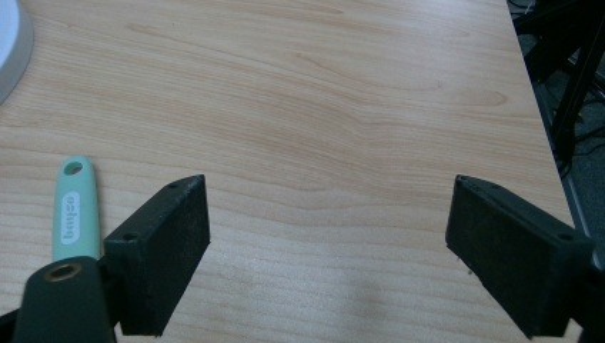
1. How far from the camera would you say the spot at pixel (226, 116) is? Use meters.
about 0.177 m
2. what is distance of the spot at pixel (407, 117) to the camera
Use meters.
about 0.187 m
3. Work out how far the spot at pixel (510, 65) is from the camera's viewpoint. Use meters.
about 0.219 m
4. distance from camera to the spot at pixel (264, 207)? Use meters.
about 0.151 m
